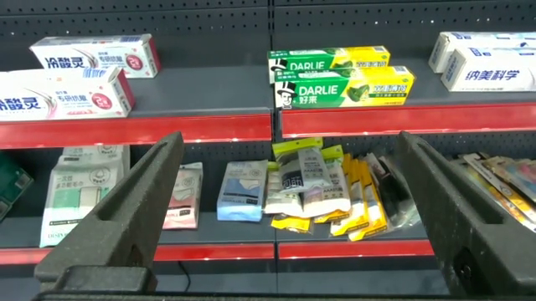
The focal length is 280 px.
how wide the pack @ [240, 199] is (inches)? It measures about 4.8 in.
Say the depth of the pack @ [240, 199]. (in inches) 29.5 in from the camera.
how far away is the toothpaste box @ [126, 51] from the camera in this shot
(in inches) It's 18.2 in away.
